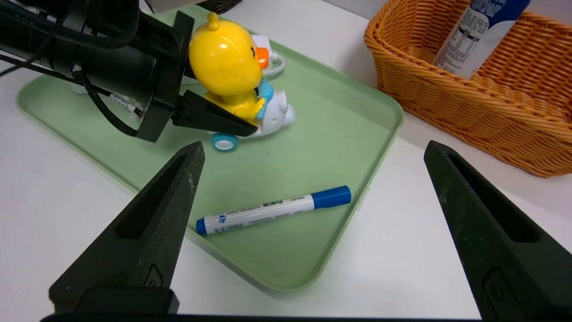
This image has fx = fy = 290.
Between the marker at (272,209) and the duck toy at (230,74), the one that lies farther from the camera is the marker.
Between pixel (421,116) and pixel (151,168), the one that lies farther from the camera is pixel (421,116).
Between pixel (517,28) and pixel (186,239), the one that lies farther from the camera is pixel (517,28).
